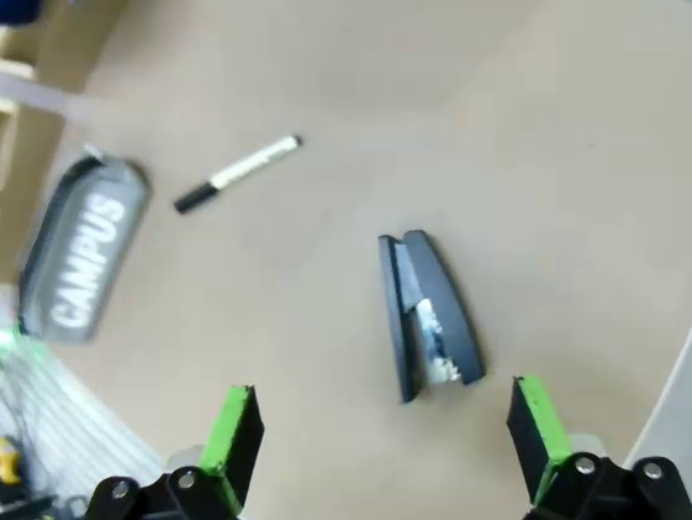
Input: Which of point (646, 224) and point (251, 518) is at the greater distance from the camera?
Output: Point (251, 518).
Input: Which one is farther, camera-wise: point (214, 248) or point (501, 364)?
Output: Point (214, 248).
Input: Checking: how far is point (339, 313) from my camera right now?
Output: 35.4 centimeters.
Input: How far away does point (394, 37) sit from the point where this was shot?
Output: 35.6 centimeters.
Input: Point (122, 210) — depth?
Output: 41.6 centimeters.
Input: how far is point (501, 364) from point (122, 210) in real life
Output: 37.8 centimeters.
